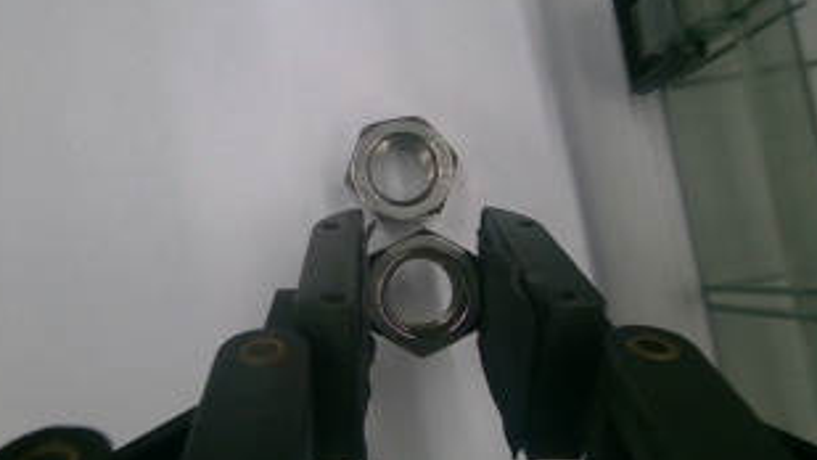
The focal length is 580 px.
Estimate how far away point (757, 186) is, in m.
0.13
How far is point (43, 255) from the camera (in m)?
0.13
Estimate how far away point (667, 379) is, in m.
0.06
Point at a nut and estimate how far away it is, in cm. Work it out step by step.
Position in the image: (403, 133)
Opposite edges: (350, 169), (456, 169)
Apparent size = 456 - 350 = 106 px
Actual size: about 1.8 cm
Distance = focal length * actual size / apparent size = 580 * 1.8 / 106 = 9.8 cm
